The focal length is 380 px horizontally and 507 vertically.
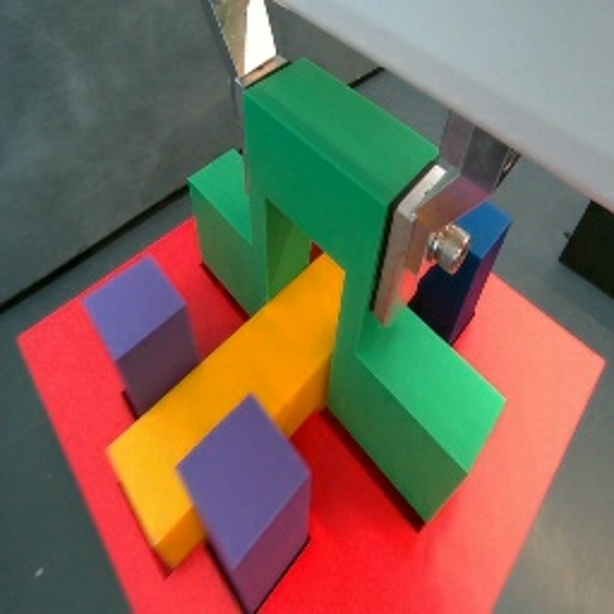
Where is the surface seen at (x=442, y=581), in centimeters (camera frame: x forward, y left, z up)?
(15.0, -5.8, -8.2)

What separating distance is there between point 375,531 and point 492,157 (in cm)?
12.2

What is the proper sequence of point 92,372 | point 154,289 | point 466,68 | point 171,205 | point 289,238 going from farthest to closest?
point 171,205 > point 92,372 > point 289,238 > point 154,289 > point 466,68

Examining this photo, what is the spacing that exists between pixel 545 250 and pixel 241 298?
0.275 m

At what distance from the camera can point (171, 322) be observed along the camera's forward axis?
14.6 cm

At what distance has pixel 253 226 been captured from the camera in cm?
16.5

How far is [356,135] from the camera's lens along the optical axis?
0.121 m

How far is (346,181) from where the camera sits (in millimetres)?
111

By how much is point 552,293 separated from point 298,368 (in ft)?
0.805

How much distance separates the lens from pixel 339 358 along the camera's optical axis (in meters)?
0.158

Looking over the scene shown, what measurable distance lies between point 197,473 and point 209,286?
0.122 meters

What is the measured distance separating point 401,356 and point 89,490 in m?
0.142

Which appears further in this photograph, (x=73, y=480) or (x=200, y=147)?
(x=200, y=147)

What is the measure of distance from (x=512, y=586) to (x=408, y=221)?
178 mm

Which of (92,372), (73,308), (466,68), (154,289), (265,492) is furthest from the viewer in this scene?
(73,308)

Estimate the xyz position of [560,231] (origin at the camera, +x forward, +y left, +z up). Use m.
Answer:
(0.337, -0.236, 0.053)

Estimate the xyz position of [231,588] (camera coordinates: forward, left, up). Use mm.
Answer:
(153, 28, -86)

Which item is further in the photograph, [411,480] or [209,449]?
[411,480]

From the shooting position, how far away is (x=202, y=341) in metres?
0.206

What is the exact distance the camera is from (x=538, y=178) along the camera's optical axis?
376 millimetres

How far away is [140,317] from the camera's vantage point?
14.4 cm

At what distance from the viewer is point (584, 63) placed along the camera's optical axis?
5.2 centimetres
